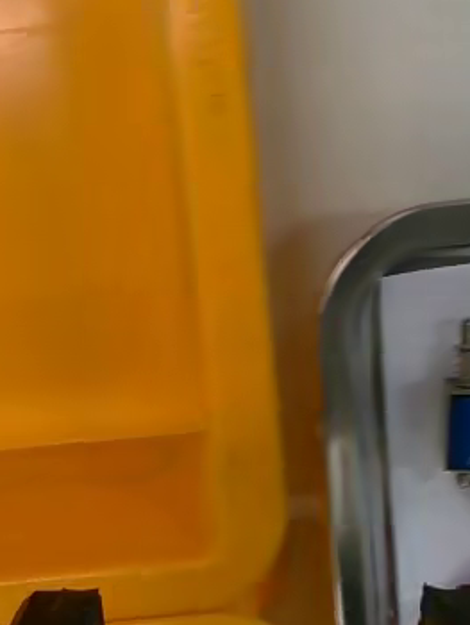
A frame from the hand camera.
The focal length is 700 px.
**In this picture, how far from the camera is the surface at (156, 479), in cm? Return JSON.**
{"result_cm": 22.1}

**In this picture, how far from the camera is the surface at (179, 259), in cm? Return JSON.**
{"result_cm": 22.9}

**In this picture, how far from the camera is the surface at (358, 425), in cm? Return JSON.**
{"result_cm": 22.2}

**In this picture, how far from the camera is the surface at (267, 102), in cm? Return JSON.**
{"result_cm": 21.7}

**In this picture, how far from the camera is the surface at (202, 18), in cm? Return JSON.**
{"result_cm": 14.7}

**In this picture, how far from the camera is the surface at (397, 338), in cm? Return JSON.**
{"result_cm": 23.8}

